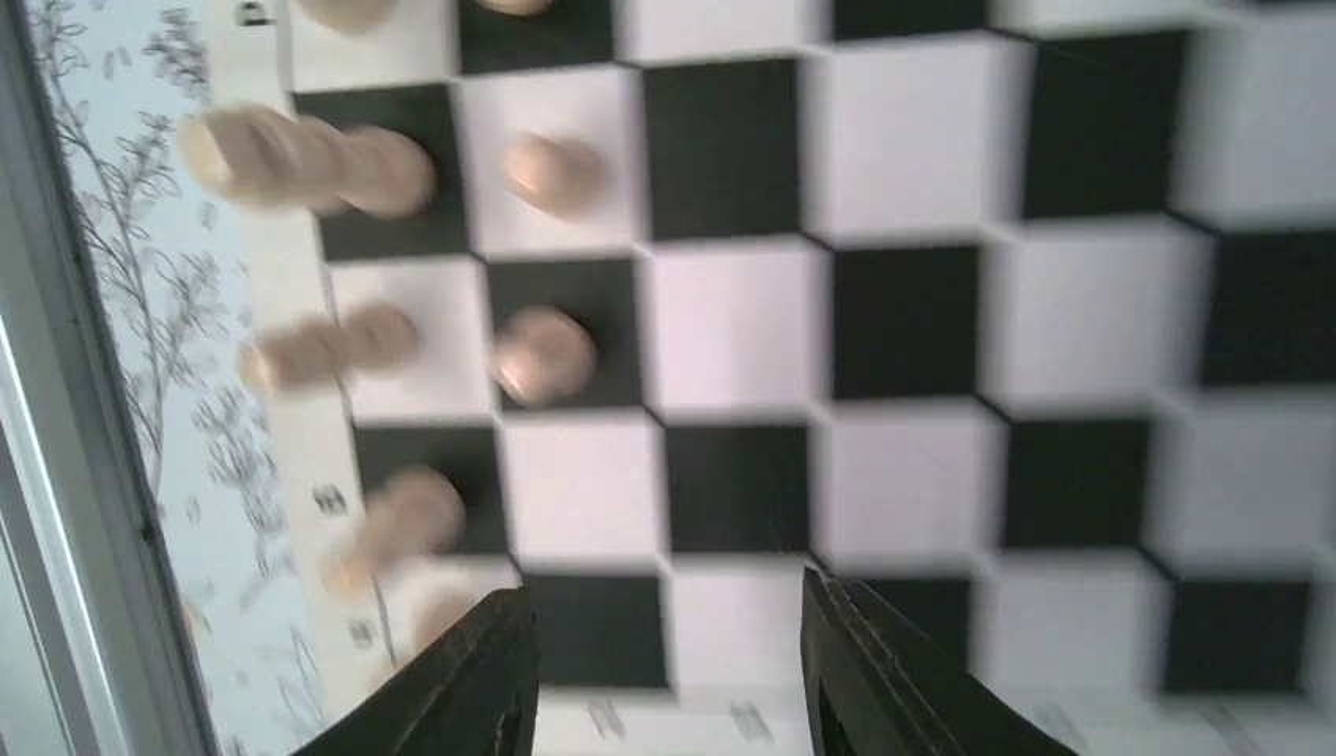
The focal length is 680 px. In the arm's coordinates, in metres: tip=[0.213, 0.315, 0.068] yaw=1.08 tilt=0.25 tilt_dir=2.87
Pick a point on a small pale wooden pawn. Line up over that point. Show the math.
Small pale wooden pawn: at (410, 526)
Where the gripper would land: (704, 476)
Gap right in the image ≈ -0.062 m
Gap up in the image ≈ -0.005 m
Image right, in the arm's axes = (cos(yaw), sin(yaw)) = (cos(1.08), sin(1.08)) = (0.471, 0.882)
Image up, in the arm's axes = (-sin(yaw), cos(yaw)) = (-0.882, 0.471)
Move = gap right * image right + gap up * image up = -0.062 * (0.471, 0.882) + (-0.005) * (-0.882, 0.471) = (-0.025, -0.057) m
New position = tip + move = (0.213, 0.315) + (-0.025, -0.057) = (0.188, 0.258) m
Length of the move = sqrt((-0.025)^2 + (-0.057)^2) = 0.062 m
Lined up before the move (within 0.02 m)? 0.062 >= 0.02, so no
